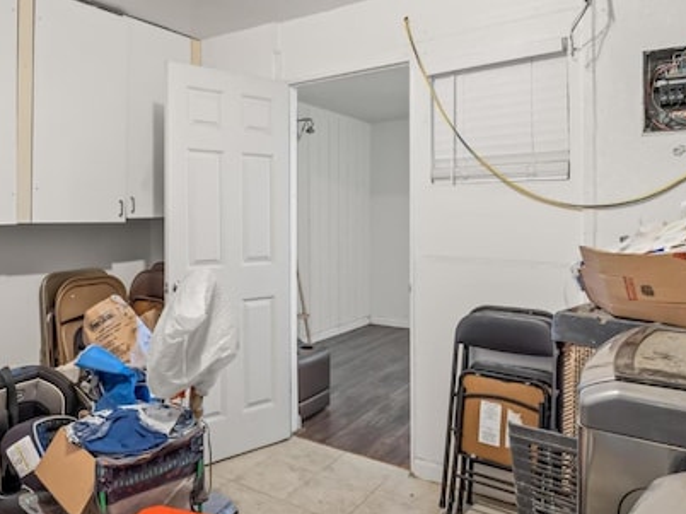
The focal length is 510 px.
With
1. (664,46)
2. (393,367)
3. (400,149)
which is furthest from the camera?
(400,149)

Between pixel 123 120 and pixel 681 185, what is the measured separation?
259 centimetres

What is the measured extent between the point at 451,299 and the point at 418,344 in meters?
0.29

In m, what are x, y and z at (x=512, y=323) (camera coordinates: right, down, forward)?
(0.72, 0.28, 2.38)

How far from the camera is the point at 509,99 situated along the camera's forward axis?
8.08 feet

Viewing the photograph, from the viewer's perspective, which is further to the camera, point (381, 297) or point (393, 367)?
point (381, 297)

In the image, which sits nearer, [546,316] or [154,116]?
[546,316]

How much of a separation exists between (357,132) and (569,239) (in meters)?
3.81

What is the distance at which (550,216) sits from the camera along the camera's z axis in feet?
7.87

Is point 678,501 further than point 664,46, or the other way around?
point 664,46

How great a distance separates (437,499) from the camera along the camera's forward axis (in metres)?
2.54

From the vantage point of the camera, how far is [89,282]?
2776 mm

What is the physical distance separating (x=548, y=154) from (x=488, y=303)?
73cm

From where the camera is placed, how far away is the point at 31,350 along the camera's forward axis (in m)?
2.65

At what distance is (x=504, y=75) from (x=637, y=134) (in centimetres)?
60

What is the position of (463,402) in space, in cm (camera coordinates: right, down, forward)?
(52, 64, 245)

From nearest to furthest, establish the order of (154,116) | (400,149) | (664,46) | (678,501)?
(678,501), (664,46), (154,116), (400,149)

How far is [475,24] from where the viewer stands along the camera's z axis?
8.06ft

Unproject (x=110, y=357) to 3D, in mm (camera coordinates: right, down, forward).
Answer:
(-905, 389, 1912)

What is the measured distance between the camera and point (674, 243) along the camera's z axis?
5.24ft

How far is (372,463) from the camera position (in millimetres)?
2851

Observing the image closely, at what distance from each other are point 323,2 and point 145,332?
1.92 m

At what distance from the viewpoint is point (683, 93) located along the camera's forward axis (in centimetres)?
213
